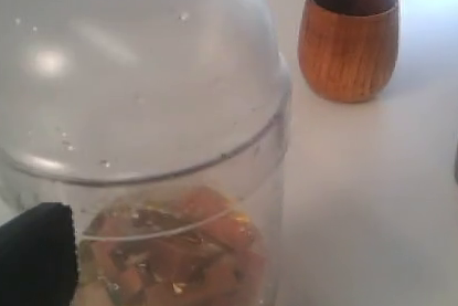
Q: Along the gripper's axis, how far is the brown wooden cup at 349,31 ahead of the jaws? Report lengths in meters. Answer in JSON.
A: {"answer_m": 0.263}
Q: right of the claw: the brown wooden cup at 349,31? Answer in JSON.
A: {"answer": true}
